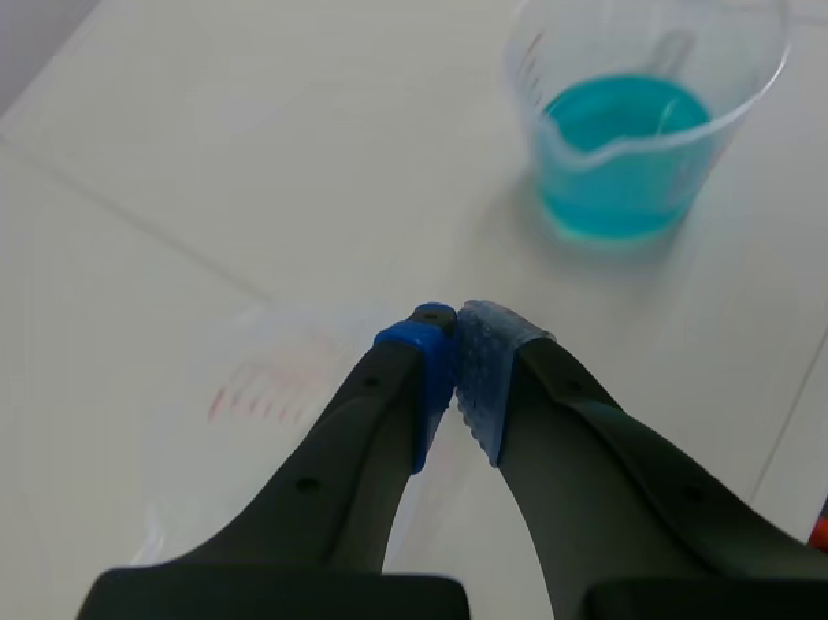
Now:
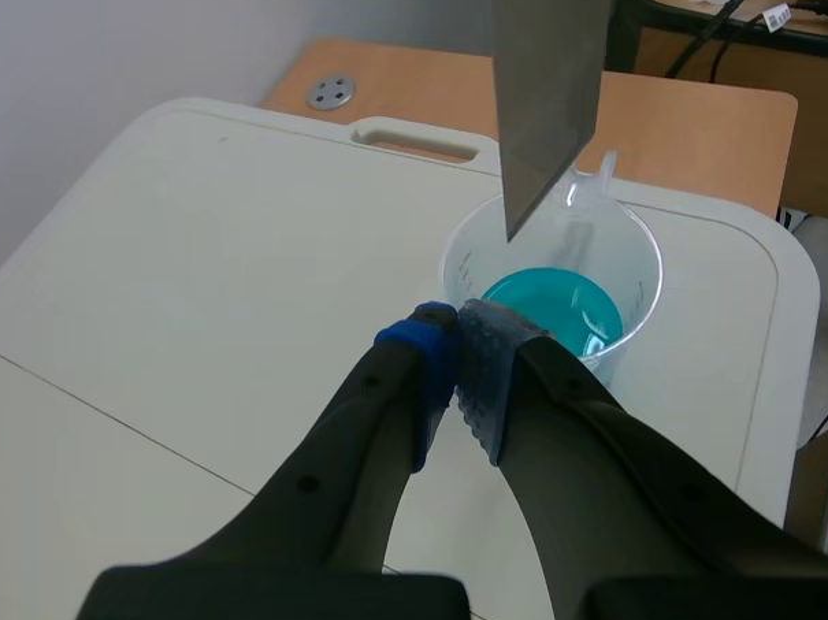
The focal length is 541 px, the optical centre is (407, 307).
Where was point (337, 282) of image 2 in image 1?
[384, 95]
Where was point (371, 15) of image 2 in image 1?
out of view
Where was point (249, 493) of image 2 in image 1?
[273, 306]
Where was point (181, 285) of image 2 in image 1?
[216, 94]
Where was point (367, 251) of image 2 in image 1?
[421, 62]
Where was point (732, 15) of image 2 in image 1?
out of view
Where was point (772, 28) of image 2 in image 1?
out of view
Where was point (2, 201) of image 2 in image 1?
[42, 12]
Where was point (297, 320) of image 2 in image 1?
[337, 134]
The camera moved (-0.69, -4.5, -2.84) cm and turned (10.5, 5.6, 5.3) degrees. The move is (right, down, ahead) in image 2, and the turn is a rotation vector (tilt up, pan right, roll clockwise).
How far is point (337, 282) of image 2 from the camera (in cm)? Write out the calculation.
Match in image 1: (384, 95)
Lens distortion: small
Corrected for the turn = (384, 95) rotated by (-10.5, -5.6, -5.3) degrees = (319, 206)
Shift in y = 206 − 282 = -76 px
Pixels from centre = 206 − 307 = -101 px
Depth = (focal length × move down − pixels from centre × move ahead) ÷ shift = (541 × (-4.5) − (-101) × (-2.84)) ÷ (-76) = (-2434.5 − 286.84) ÷ (-76) = -2721.34 ÷ (-76) = 35.8 cm
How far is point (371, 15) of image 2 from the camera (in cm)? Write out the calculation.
Match in image 1: out of view, so can't triangulate
Estimated depth ≈ 99.3 cm
